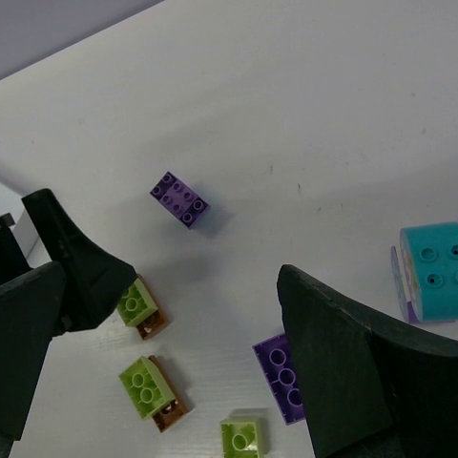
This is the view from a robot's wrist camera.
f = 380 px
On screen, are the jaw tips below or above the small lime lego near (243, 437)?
above

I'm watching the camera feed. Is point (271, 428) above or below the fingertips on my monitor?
below

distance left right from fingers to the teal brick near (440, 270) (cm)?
right by 16.4 centimetres

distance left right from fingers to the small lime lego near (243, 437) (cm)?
right by 5.8 centimetres

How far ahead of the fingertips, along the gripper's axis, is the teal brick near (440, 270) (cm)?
around 4.5 centimetres

